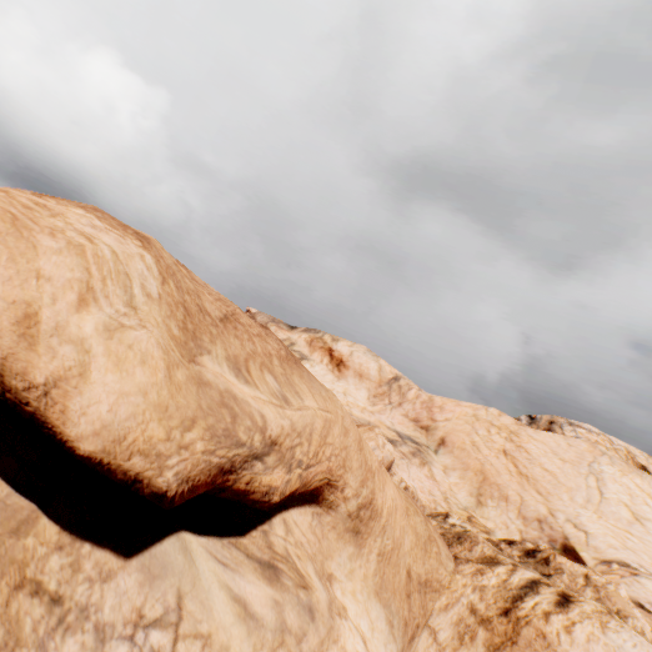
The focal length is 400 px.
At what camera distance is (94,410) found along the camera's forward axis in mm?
4080

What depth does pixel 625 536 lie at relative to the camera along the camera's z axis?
19.5 m

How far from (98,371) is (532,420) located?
292 feet

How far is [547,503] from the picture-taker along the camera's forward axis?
2111 cm

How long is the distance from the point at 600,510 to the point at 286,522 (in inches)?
809

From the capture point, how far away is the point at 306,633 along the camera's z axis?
588 centimetres

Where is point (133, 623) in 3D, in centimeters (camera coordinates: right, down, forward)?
(-221, 337, 465)

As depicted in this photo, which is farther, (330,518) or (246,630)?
(330,518)

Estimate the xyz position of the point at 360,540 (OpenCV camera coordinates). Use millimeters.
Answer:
(636, 4211, 8318)

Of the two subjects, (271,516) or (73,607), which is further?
(271,516)

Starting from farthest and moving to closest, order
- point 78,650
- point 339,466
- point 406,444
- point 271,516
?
1. point 406,444
2. point 339,466
3. point 271,516
4. point 78,650

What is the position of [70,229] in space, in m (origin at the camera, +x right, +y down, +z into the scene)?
(-3.18, -1.20, 4.66)

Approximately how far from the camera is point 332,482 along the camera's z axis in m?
7.73

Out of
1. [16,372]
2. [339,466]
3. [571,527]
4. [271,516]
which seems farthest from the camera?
[571,527]

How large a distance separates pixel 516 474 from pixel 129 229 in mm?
23654

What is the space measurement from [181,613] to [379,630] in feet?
14.3

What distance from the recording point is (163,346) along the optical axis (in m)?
4.85

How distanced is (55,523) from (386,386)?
28.6 meters

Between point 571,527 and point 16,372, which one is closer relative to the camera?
point 16,372

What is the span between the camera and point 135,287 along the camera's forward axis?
198 inches

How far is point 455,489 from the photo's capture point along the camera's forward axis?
23260mm

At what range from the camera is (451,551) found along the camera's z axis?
40.2 feet

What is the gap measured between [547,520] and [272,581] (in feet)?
61.3
